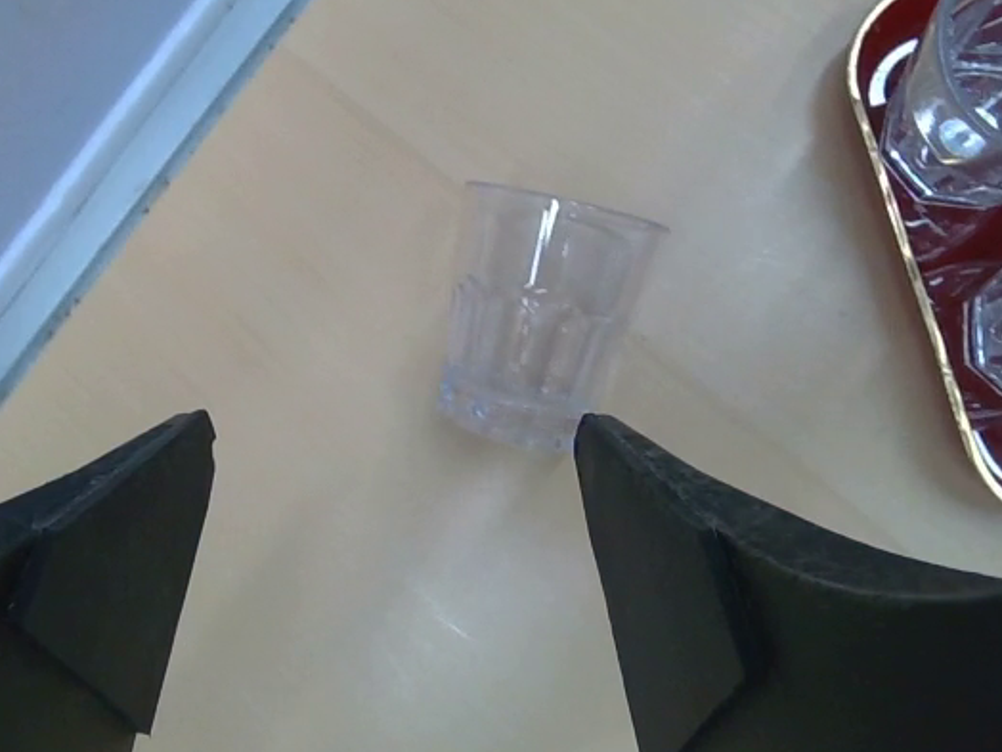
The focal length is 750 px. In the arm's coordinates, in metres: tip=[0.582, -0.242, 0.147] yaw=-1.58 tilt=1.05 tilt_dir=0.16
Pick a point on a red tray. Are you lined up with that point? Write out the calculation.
Red tray: pixel (955, 247)
Spot straight below the gripper: (478, 434)
Gap right in the image ≈ 0.139 m
Gap up in the image ≈ 0.053 m
Image right, in the arm's axes = (cos(yaw), sin(yaw)) = (cos(-1.58), sin(-1.58)) = (-0.009, -1.000)
Image up, in the arm's axes = (-sin(yaw), cos(yaw)) = (1.000, -0.009)
Move = gap right · image right + gap up · image up = 0.139 · (-0.009, -1.000) + 0.053 · (1.000, -0.009) = (0.052, -0.139) m
Goal = tip + move = (0.582, -0.242) + (0.052, -0.139) = (0.634, -0.381) m
Distance to move = √(0.052² + (-0.139)²) = 0.148 m
Lined up (within 0.02 m)? 0.148 ≥ 0.02, so no
